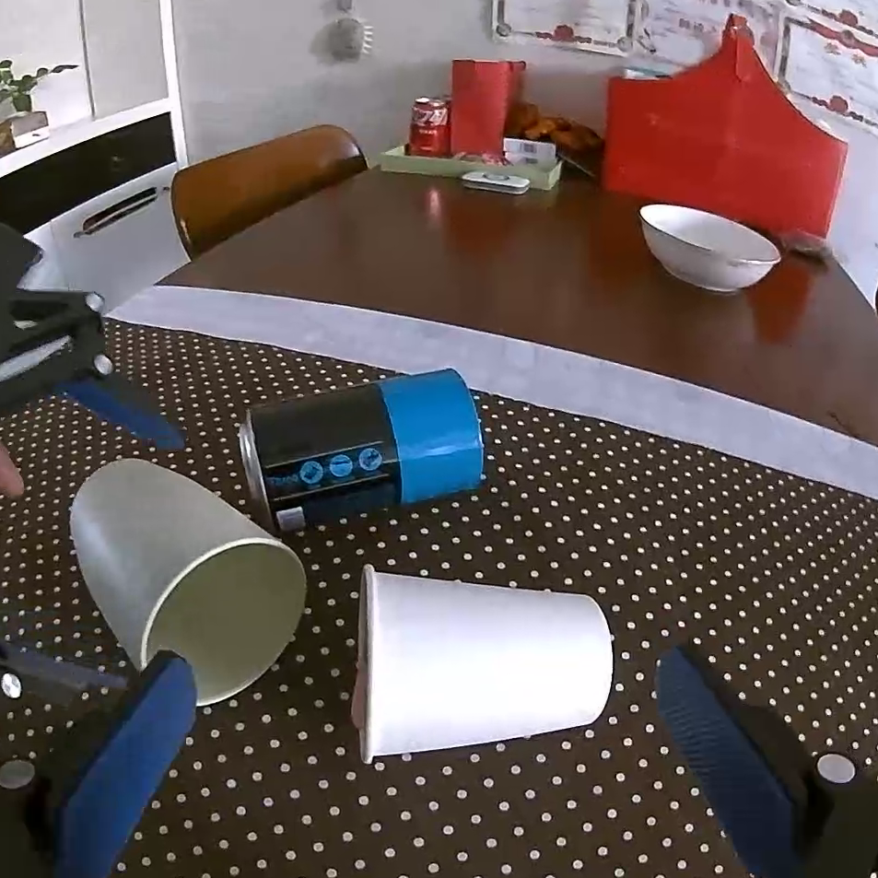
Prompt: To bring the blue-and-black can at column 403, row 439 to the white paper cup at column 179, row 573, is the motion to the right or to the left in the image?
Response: left

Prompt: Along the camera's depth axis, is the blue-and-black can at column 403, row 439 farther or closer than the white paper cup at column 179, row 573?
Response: farther

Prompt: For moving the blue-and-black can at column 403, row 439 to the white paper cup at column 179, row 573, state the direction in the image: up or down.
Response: down

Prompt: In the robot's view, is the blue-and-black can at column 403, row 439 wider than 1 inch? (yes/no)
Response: Yes.

